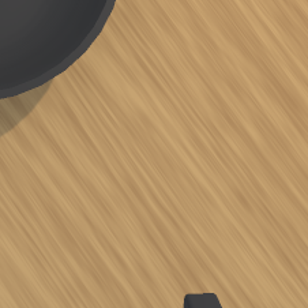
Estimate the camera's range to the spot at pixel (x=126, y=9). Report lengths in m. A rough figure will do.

Approximately 0.22m.

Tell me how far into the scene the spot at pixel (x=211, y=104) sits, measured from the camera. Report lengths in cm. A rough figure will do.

Somewhere near 22cm.

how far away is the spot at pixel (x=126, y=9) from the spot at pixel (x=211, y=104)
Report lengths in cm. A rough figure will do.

Looks like 5cm.

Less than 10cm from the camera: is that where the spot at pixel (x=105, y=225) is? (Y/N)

N

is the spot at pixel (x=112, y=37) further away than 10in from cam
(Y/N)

N

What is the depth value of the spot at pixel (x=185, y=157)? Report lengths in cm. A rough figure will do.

The spot at pixel (x=185, y=157) sits about 22cm away.

